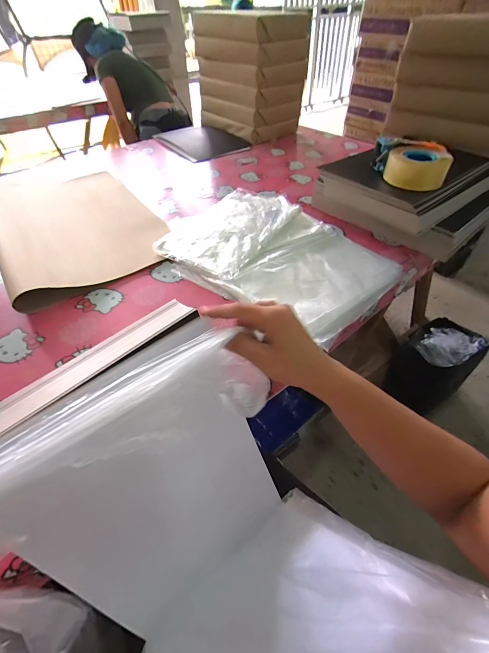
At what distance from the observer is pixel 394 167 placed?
68.0 cm

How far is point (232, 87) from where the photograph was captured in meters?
1.205

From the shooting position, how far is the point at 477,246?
1.808m

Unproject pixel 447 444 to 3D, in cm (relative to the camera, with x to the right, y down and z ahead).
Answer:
(20.1, 11.7, 31.2)

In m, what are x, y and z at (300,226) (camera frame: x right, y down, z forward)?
(0.139, -0.246, 0.777)

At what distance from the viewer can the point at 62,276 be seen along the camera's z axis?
0.642 metres

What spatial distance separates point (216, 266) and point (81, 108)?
6.081 feet

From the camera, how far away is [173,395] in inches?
11.25

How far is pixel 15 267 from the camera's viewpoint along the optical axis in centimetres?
63.3

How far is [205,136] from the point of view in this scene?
4.206 feet

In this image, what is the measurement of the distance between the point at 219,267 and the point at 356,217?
1.218 feet

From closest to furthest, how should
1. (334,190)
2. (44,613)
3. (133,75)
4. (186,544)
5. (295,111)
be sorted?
(44,613) < (186,544) < (334,190) < (295,111) < (133,75)

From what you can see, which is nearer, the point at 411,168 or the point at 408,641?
the point at 408,641

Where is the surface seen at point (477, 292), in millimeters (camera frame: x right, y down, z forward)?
(1390, -205, 1880)

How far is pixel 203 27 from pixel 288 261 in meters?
1.030

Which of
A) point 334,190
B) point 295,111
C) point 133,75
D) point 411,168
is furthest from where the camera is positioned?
point 133,75

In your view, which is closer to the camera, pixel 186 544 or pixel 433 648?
pixel 433 648

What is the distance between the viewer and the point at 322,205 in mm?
830

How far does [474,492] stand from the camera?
0.302m

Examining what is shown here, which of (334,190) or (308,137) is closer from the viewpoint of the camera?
(334,190)

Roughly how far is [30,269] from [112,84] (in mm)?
1386

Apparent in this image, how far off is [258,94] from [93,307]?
1.009 m

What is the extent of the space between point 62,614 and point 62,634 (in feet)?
0.050
